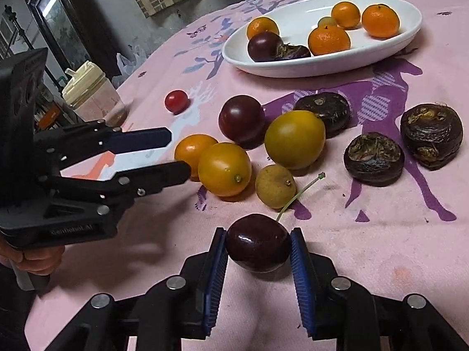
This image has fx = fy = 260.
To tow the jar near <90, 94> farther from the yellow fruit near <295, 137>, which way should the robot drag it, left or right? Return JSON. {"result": "left"}
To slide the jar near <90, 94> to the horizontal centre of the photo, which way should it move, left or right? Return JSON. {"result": "right"}
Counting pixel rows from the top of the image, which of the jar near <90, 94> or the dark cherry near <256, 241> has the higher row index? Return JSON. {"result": "the dark cherry"}
